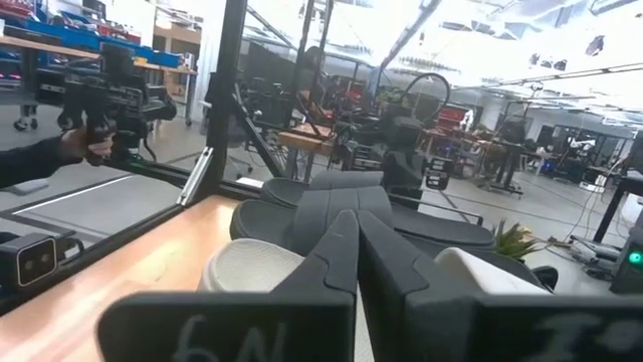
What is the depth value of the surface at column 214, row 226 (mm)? Roughly 618 mm.
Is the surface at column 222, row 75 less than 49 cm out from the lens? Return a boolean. False
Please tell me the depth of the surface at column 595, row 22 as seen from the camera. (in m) Roughly 4.122 m.
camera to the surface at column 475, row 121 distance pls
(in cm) 490.9 cm or so.
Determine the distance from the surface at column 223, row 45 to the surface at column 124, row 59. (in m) About 0.228 m apart.
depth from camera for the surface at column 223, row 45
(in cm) I'd estimate 69.0 cm.
